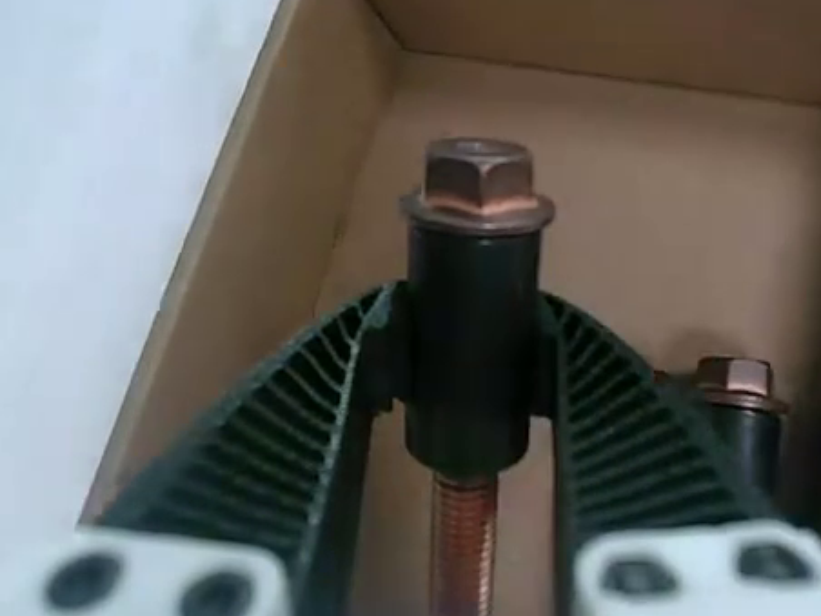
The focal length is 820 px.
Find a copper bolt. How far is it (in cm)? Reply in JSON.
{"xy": [462, 504], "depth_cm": 13.4}
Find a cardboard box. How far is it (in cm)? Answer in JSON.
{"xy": [796, 158], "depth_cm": 19.8}
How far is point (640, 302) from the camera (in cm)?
19.5
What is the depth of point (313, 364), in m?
0.11
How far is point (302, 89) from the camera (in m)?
0.19
